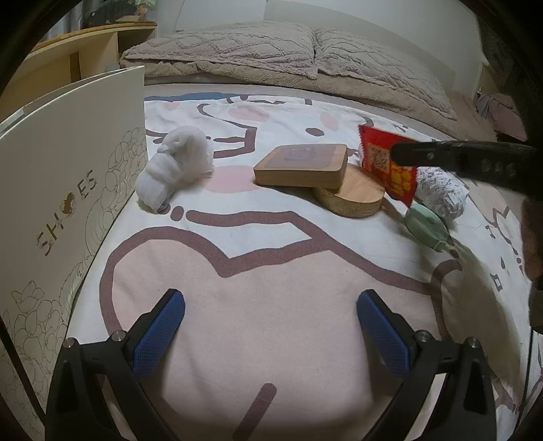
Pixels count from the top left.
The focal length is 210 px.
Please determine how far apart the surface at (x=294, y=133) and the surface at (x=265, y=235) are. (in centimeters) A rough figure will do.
17 centimeters

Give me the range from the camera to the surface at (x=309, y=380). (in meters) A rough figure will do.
0.08 meters

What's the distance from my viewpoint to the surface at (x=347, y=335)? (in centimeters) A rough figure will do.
9 centimeters

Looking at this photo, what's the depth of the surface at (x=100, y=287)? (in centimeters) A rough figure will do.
10 centimeters

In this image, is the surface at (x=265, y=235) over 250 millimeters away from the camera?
No

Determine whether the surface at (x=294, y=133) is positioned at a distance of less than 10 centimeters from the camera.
No

